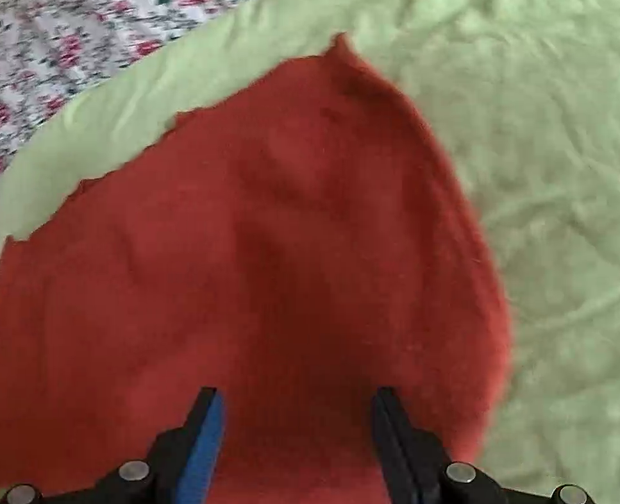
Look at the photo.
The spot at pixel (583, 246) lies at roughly 5 inches from the camera.
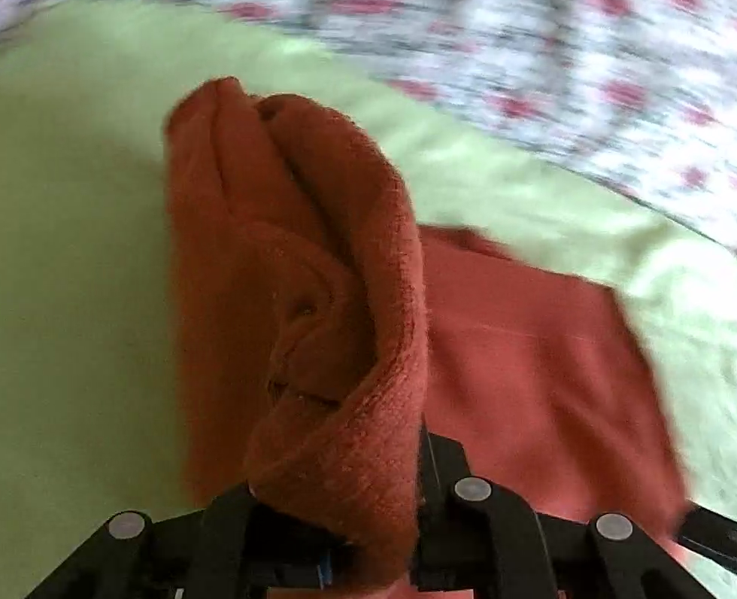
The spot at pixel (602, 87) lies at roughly 15 inches from the camera.
